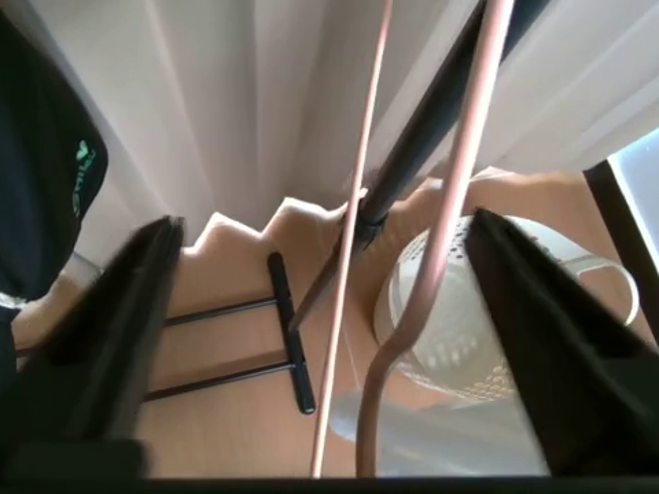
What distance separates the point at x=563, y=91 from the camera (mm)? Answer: approximately 892 millimetres
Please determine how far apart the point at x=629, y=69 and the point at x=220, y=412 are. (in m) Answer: approximately 1.096 metres
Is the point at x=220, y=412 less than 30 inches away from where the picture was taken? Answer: nope
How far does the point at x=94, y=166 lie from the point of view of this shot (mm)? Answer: approximately 515 millimetres
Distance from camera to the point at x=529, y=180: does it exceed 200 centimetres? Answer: nope
